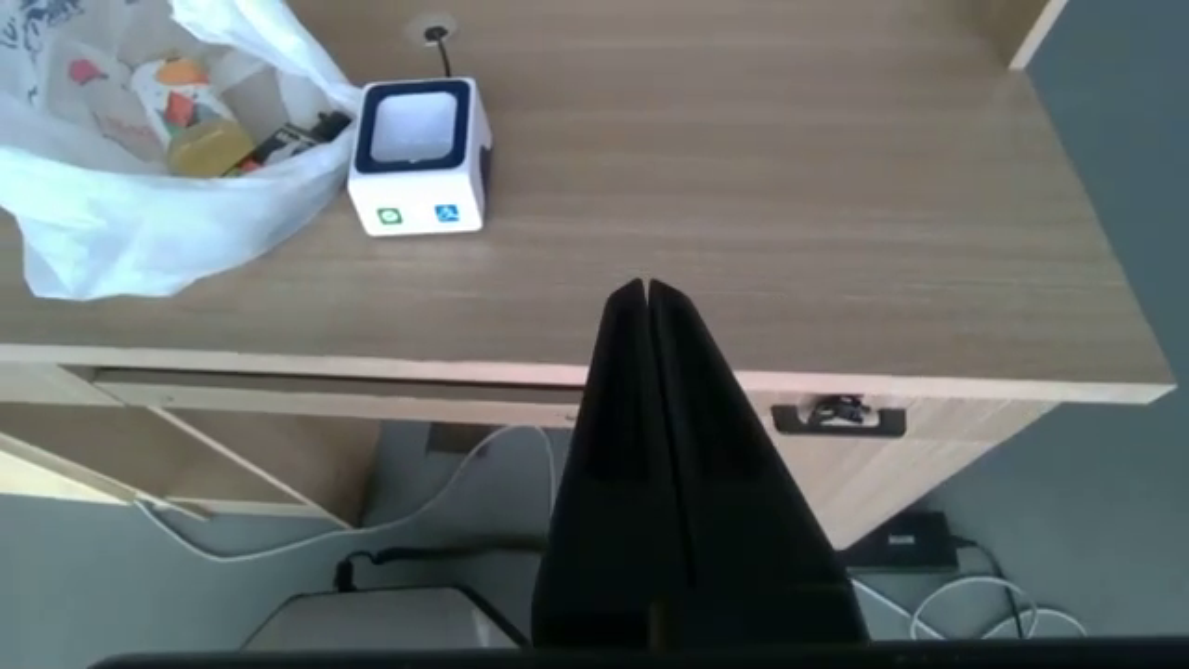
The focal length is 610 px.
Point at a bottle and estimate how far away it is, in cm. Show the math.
Pixel: (209, 142)
Endpoints: (157, 132), (220, 101)
Size in the image = √((220 − 157)² + (132 − 101)²) = 70 px
Actual size ≈ 5.4 cm
Depth = focal length × actual size / size in the image = 610 × 5.4 / 70 = 47.1 cm
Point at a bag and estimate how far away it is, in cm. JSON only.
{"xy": [134, 231], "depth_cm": 39.1}
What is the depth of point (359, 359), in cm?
43.6
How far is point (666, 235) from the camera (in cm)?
48.4
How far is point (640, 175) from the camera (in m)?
0.521
